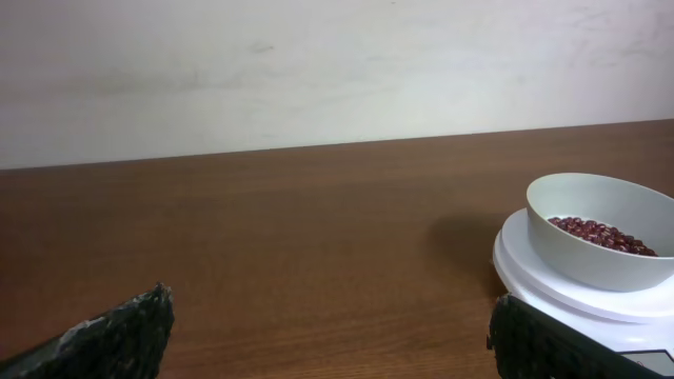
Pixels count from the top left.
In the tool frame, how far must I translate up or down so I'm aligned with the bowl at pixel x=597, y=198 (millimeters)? 76 down
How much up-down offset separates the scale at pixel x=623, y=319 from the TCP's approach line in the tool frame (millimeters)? 124 down
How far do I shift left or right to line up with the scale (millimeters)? 212 to the right
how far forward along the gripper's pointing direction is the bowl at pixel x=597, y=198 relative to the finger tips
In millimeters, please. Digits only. 215
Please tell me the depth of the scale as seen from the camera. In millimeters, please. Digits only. 250
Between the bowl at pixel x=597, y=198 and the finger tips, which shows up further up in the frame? the bowl at pixel x=597, y=198
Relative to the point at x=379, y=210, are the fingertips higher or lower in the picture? lower
